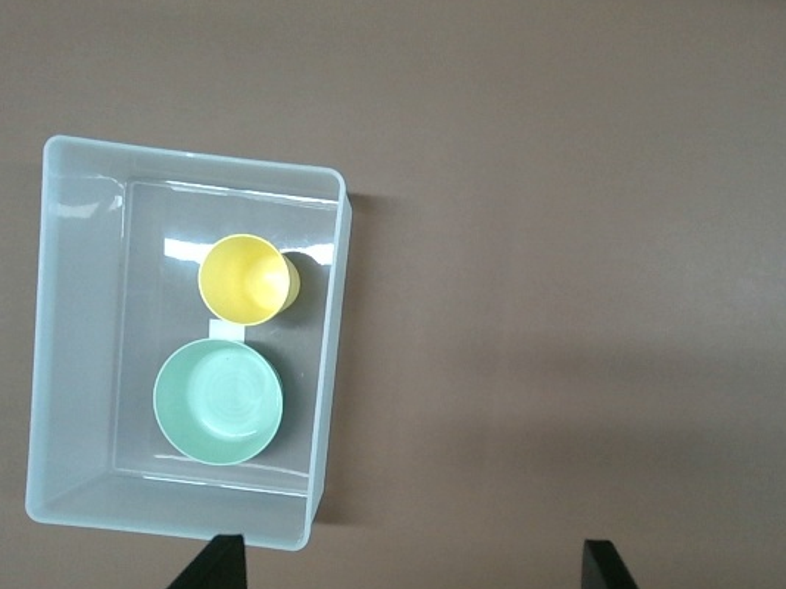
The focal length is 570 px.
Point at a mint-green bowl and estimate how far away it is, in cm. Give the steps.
Position in the image: (217, 392)
Edge pixels: (153, 401), (281, 401)
Span in pixels = 281 − 153 = 128 px
True span ≈ 11.6 cm
Distance = focal length × true span ÷ span in pixels = 570 × 11.6 ÷ 128 = 51.7 cm
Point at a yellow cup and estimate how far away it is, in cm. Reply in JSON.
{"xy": [249, 283], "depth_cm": 56.0}
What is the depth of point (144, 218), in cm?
55.6
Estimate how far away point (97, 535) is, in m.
0.584
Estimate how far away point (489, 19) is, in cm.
54.2
